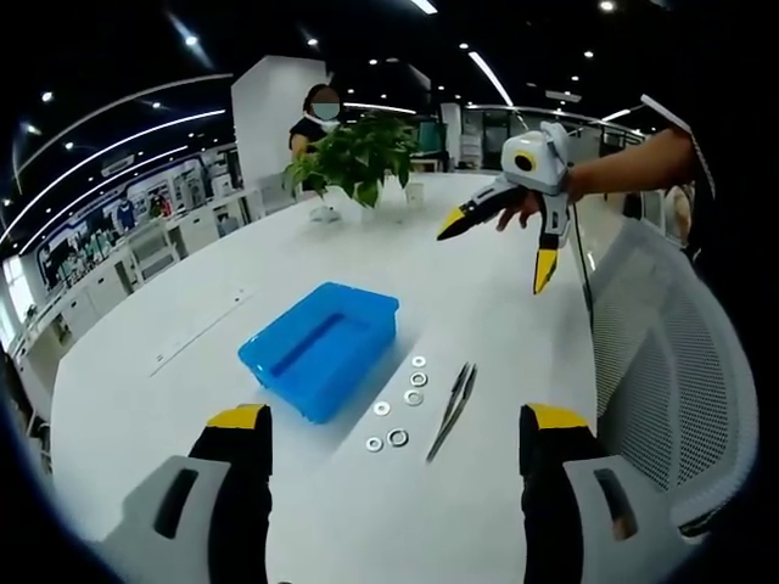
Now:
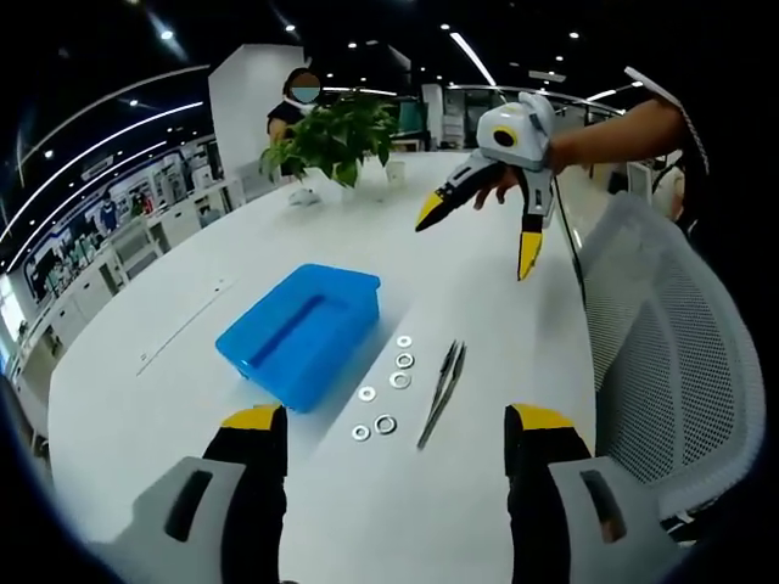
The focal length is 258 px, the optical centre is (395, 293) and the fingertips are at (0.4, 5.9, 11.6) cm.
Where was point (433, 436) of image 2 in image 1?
[442, 450]
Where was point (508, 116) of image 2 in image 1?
[527, 142]
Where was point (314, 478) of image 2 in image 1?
[325, 486]
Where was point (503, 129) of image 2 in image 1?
[523, 154]
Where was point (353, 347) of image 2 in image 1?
[370, 365]
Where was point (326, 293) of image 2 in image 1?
[346, 312]
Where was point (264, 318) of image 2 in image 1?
[286, 331]
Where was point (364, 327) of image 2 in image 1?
[381, 347]
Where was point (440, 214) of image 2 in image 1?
[460, 228]
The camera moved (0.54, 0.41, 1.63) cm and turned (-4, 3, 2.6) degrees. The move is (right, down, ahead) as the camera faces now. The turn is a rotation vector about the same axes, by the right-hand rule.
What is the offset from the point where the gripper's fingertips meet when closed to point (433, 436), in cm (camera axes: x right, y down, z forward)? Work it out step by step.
In image 1: (442, 450)
Lens distortion: too large to triangulate
Depth by eye ≈ 18.9 cm
Right of the camera ≈ 3.2 cm
Down from the camera ≈ 11.9 cm
From the fingertips = (right, down, depth) - fingertips = (3.2, 11.9, 18.9) - (0.4, 5.9, 11.6) = (2.8, 6.0, 7.3) cm
Would closing now pinch that exact spot? no
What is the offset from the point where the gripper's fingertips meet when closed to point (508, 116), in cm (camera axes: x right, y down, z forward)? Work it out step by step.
In image 1: (527, 142)
Lens distortion: too large to triangulate
Depth by eye ≈ 19.1 cm
Right of the camera ≈ 11.1 cm
Down from the camera ≈ -17.4 cm
From the fingertips = (right, down, depth) - fingertips = (11.1, -17.4, 19.1) - (0.4, 5.9, 11.6) = (10.7, -23.3, 7.5) cm
Would closing now pinch that exact spot? no
